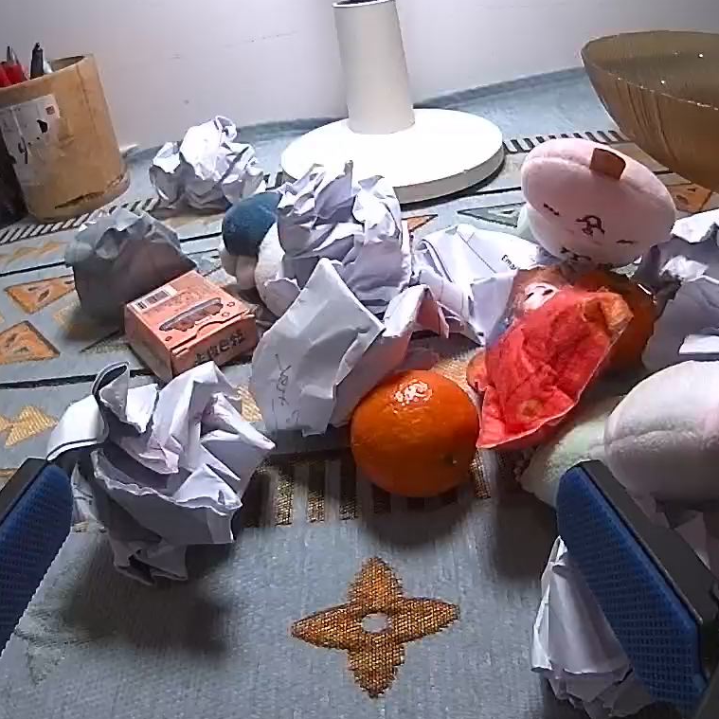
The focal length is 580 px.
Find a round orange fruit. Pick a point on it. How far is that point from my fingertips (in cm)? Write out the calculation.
Where the fingertips would meet: pixel (308, 448), depth ~ 13.1 cm
Round orange fruit: pixel (413, 431), depth ~ 15.7 cm
Forward = object depth - fingertip depth = 15.7 - 13.1 = 2.6 cm
Right of the fingertips ~ 2.9 cm
Down from the fingertips ~ 0.3 cm
Total distance = sqrt(forward**2 + right**2 + down**2) = sqrt(2.6**2 + 2.9**2 + 0.3**2) = 3.9 cm
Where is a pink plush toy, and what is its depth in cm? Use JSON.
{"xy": [598, 205], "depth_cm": 16.3}
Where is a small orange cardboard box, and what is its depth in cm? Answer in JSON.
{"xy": [187, 324], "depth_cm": 24.6}
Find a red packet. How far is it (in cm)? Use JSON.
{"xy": [555, 336], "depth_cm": 15.3}
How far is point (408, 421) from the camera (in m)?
0.158
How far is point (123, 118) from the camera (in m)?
0.494
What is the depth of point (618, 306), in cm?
15.1
